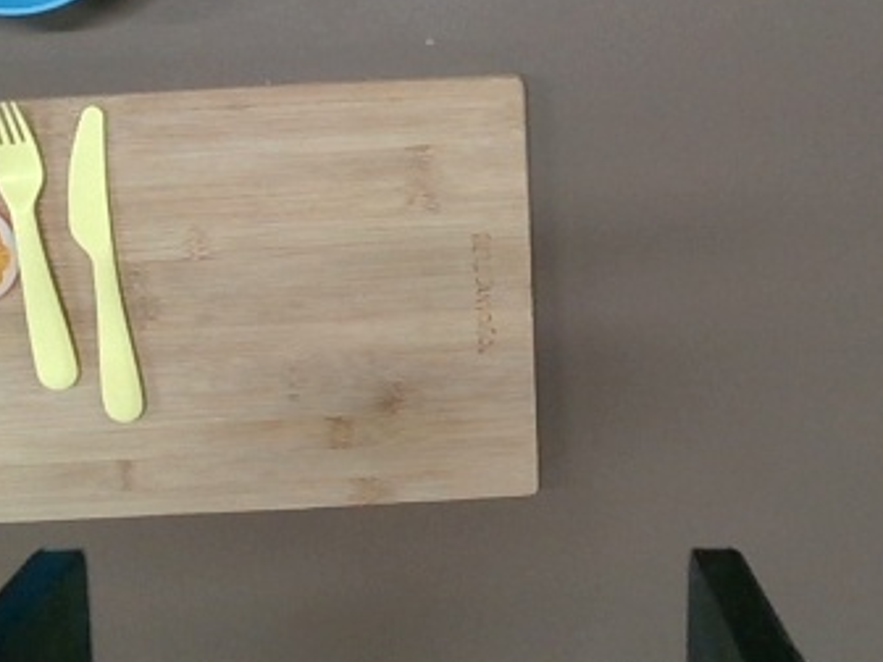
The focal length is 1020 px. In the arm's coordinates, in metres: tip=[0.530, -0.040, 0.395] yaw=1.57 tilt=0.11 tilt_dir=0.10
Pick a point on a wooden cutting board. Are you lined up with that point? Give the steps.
Wooden cutting board: pixel (321, 240)
Spot straight below the gripper: (426, 160)
Error right in the picture ≈ -0.058 m
Error up in the picture ≈ -0.041 m
Picture right, in the arm's axes = (cos(yaw), sin(yaw)) = (cos(1.57), sin(1.57)) = (0.001, 1.000)
Picture up, in the arm's axes = (-sin(yaw), cos(yaw)) = (-1.000, 0.001)
Move = error right * picture right + error up * picture up = -0.058 * (0.001, 1.000) + (-0.041) * (-1.000, 0.001) = (0.041, -0.058) m
Target = tip + move = (0.530, -0.040) + (0.041, -0.058) = (0.571, -0.098) m
Length of the move = sqrt(0.041^2 + (-0.058)^2) = 0.071 m
Lined up (within 0.02 m)? 0.071 >= 0.02, so no
